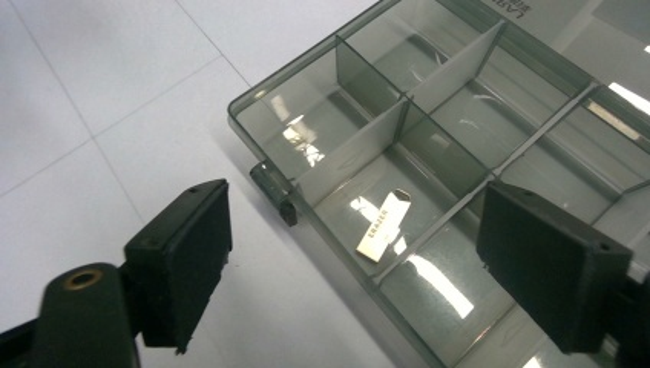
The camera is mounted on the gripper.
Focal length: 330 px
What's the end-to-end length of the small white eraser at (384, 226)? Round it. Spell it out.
Four centimetres.
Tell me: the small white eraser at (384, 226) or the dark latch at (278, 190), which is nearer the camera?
The dark latch.
